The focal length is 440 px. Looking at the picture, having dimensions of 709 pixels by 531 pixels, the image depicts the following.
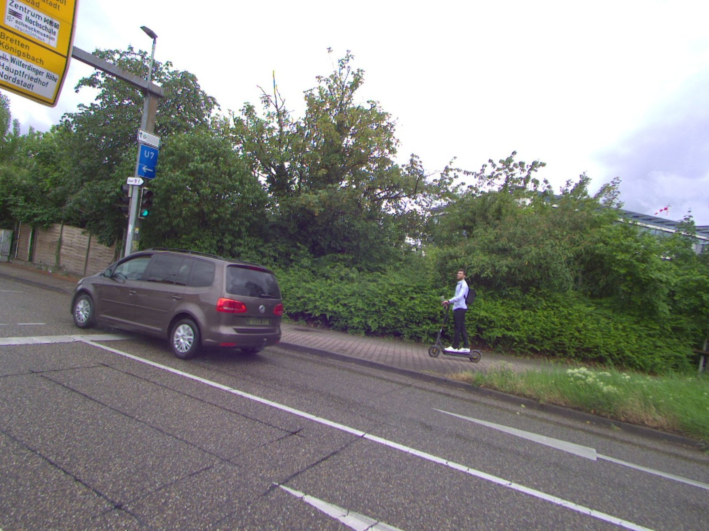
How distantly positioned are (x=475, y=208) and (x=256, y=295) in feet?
31.8

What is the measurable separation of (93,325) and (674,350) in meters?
14.3

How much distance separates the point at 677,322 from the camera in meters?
12.3

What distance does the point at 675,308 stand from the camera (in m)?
12.7

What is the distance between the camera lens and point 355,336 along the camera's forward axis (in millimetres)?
12021

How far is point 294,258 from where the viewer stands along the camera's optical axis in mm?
14581

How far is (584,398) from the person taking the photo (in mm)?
6705

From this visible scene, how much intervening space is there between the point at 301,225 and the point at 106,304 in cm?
826

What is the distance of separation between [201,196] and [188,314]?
654 cm

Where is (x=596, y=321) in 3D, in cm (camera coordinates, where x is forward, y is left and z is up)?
(1222, -667, -150)

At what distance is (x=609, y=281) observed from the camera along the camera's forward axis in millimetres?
12697

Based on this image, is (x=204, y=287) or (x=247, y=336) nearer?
(x=247, y=336)

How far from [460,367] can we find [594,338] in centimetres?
548

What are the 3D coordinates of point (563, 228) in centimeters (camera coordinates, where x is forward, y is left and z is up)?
(1374, -644, 111)

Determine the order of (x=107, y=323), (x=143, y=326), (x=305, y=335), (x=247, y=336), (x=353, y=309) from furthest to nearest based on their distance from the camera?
(x=353, y=309), (x=305, y=335), (x=107, y=323), (x=143, y=326), (x=247, y=336)

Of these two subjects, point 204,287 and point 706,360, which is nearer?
point 204,287

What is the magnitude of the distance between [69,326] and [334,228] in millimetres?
10133

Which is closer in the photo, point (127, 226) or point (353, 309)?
point (353, 309)

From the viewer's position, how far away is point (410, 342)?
12290mm

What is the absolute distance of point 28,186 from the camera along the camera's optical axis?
760 inches

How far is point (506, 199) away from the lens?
588 inches

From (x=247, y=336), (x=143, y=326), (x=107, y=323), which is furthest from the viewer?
(x=107, y=323)

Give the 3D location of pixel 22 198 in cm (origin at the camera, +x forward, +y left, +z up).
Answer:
(1810, 1402, 272)
